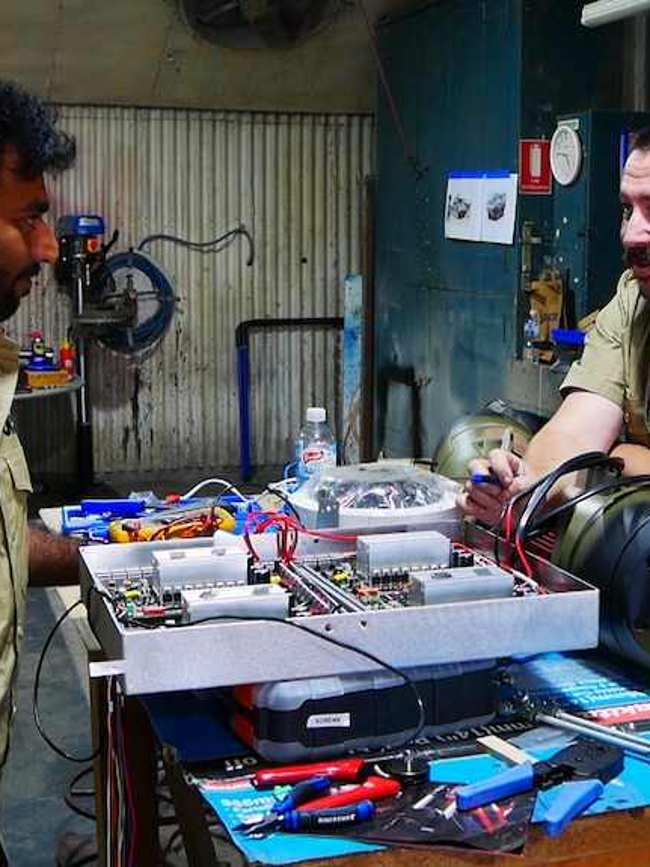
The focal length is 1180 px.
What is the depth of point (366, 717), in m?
1.445
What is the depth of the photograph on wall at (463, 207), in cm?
562.9
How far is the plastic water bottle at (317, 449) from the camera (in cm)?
302.1
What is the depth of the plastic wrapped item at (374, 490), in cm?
218.0
